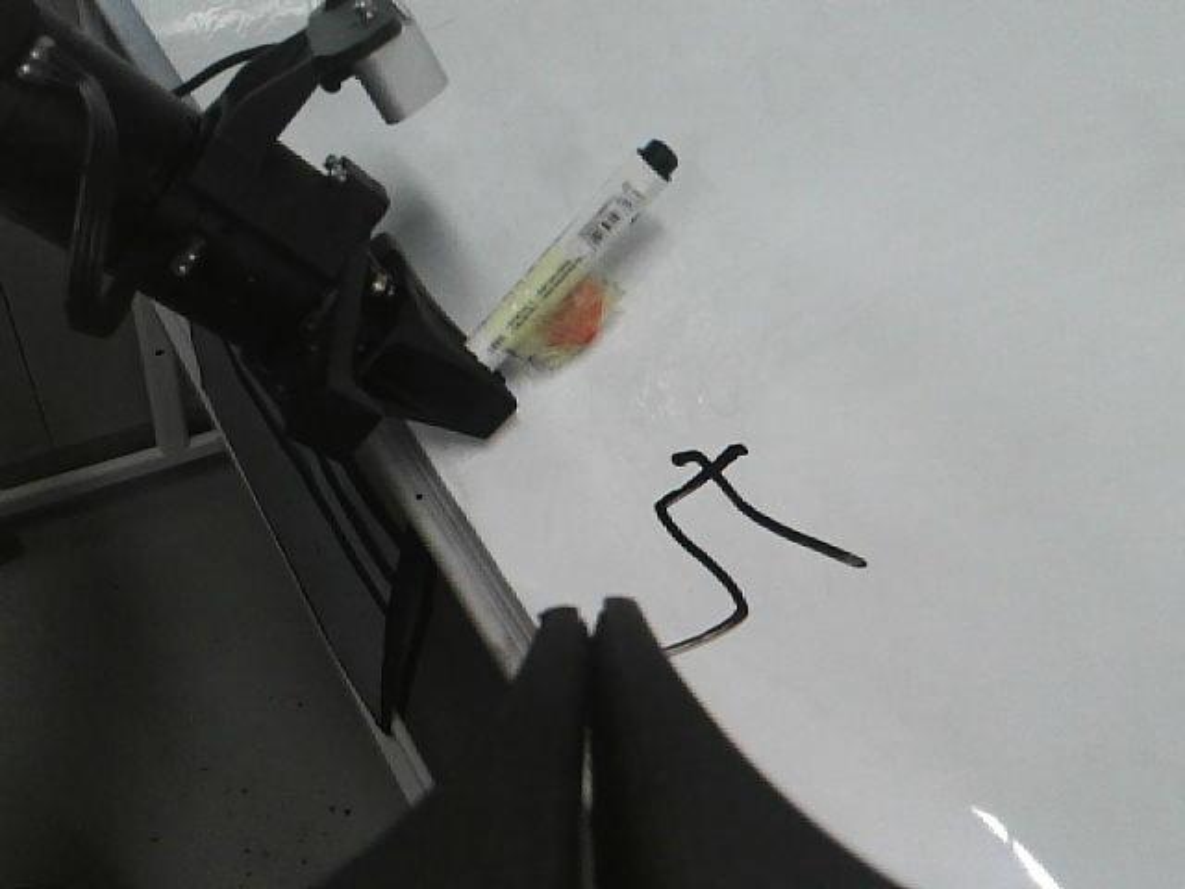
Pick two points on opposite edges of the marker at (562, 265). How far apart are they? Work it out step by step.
True span ≈ 10.6 cm
Opposite edges: (480, 358), (668, 148)
Span in pixels = √((668 - 480)² + (358 - 148)²) = 282 px
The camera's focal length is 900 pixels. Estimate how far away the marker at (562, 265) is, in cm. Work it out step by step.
Distance = focal length × true span / span in pixels = 900 × 10.6 / 282 = 33.8 cm
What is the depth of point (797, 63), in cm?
34.8
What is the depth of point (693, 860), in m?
0.06
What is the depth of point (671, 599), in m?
0.32
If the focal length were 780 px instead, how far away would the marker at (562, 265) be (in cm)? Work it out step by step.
Distance = focal length × true span / span in pixels = 780 × 10.6 / 282 = 29.3 cm
